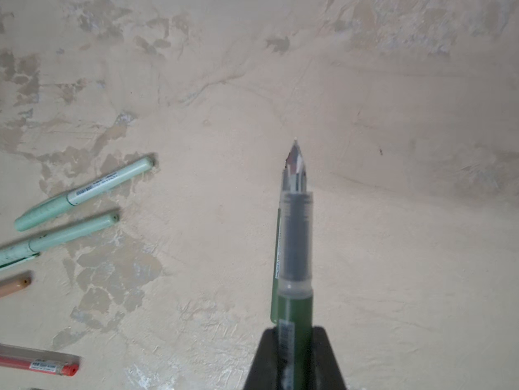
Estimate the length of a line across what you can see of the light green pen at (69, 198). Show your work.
Physical size ≈ 14.1 cm
Edge pixels: (14, 226), (151, 158)
Size in pixels = √((151 - 14)² + (226 - 158)²) = 153 px
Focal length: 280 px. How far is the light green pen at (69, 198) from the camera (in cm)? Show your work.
Distance from the camera = focal length · physical size / size in pixels = 280 · 14.1 / 153 = 25.8 cm
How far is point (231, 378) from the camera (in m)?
0.212
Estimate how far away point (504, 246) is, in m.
0.199
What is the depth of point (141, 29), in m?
0.285
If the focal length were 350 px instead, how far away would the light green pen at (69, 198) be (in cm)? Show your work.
Distance from the camera = focal length · physical size / size in pixels = 350 · 14.1 / 153 = 32.3 cm
